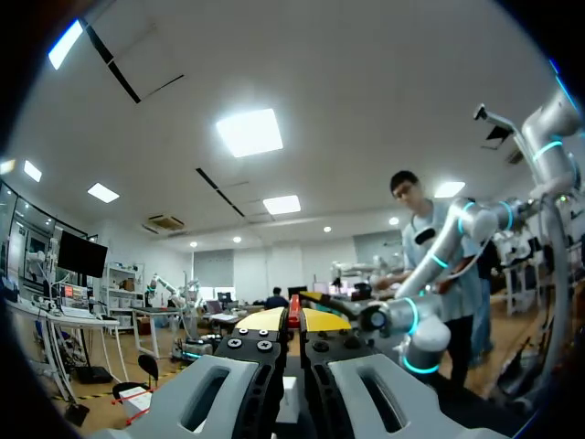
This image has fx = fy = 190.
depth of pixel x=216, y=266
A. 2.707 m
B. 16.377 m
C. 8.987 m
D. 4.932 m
D
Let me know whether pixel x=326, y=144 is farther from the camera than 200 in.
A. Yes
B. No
B
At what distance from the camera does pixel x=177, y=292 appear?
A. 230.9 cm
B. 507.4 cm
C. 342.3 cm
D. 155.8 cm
A
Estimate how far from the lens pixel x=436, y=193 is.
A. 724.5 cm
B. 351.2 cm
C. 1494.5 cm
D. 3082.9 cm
B
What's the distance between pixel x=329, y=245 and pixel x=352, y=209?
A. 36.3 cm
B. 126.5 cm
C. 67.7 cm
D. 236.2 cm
B
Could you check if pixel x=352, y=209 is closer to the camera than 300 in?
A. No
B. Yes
B
